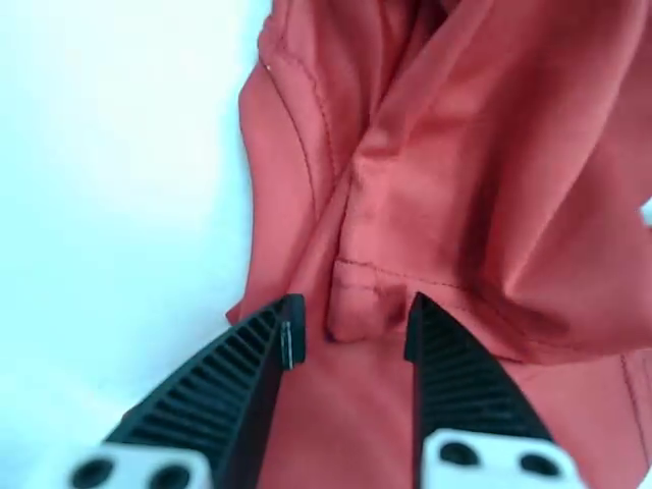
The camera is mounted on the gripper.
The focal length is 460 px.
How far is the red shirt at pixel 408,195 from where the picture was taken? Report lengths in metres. 0.148m
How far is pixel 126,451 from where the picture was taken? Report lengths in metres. 0.074m
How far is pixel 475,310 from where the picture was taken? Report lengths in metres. 0.158m
